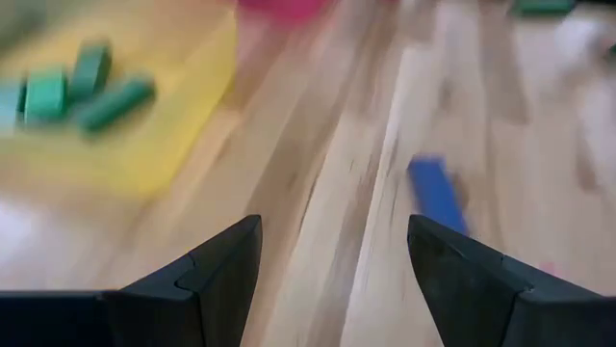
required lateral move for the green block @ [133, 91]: left
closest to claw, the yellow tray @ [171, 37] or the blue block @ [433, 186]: the blue block
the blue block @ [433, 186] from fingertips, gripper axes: right 3.2 inches; down 1.2 inches; forward 4.7 inches
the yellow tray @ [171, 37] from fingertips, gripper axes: left 6.2 inches; up 3.2 inches; forward 10.3 inches
